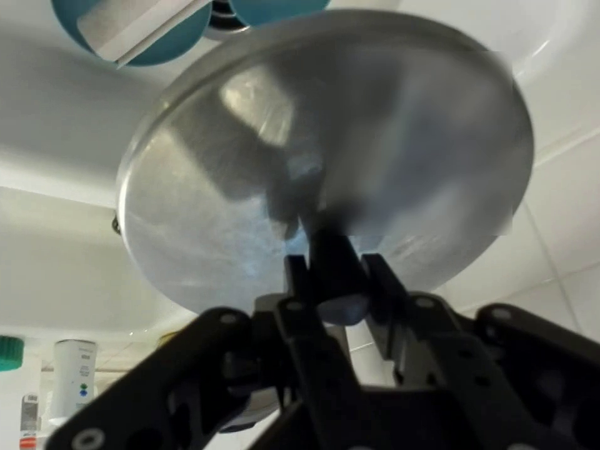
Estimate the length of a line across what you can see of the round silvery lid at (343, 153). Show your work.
True size ≈ 14.0 cm
Endpoints: (117, 178), (532, 134)
Size in the image = √((532 − 117)² + (178 − 134)²) = 417 px
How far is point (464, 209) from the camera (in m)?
0.174
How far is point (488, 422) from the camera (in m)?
0.076
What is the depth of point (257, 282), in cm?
19.8
